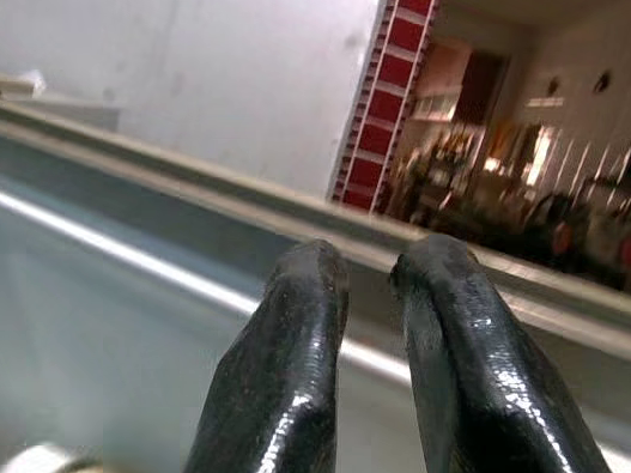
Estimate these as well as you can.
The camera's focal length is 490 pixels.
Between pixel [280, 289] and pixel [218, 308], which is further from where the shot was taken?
Pixel [218, 308]
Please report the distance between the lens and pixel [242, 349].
6.8 cm
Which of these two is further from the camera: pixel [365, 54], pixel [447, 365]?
Pixel [365, 54]
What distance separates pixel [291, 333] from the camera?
6.5 cm
